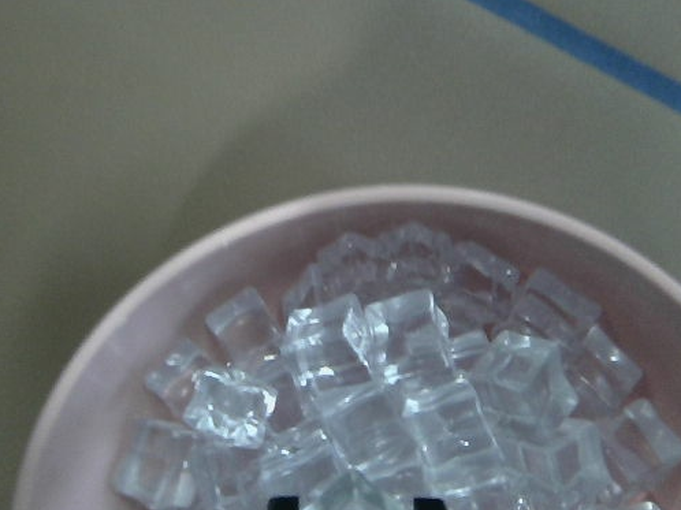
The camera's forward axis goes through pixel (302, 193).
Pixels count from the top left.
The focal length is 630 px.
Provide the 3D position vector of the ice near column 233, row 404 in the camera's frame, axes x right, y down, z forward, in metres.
(-0.021, 0.063, 0.191)
